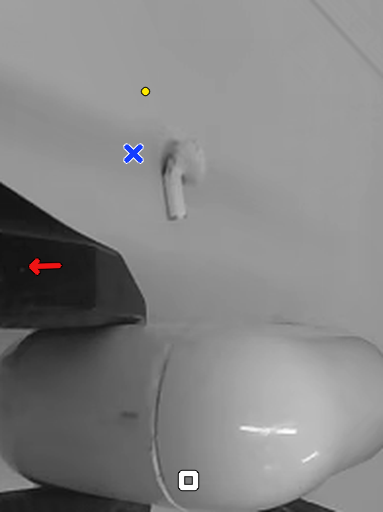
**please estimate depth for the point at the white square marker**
75 mm

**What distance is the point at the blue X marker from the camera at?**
273 mm

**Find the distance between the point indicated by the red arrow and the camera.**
71 mm

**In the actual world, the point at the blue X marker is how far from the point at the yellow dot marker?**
25 mm

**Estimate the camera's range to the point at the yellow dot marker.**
283 mm

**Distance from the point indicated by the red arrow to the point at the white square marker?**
26 mm

